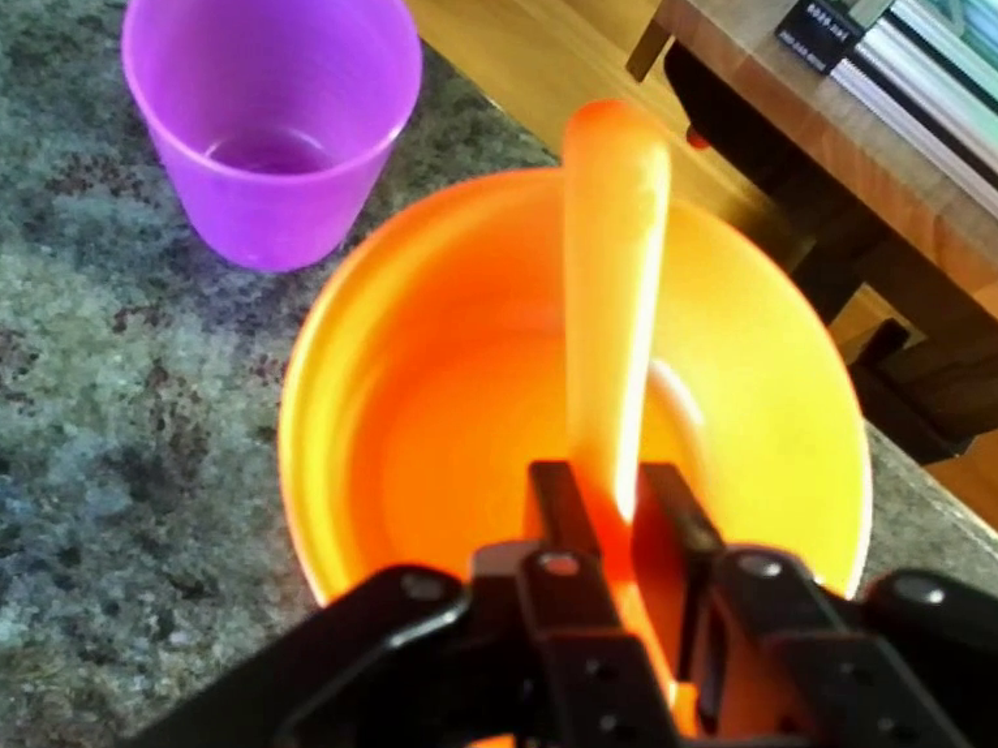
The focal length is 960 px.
Give your best guess for how wide the black block seen at (817, 30) is. Round it. Tell me briefly. 4 centimeters
Straight-line distance, the black block seen at (817, 30) to the orange knife seen at (615, 267)? Round it. Answer in a sentence. They're about 42 centimeters apart.
Range to the orange knife seen at (615, 267)? Round it. Answer in a sentence. I'd say 16 centimeters.
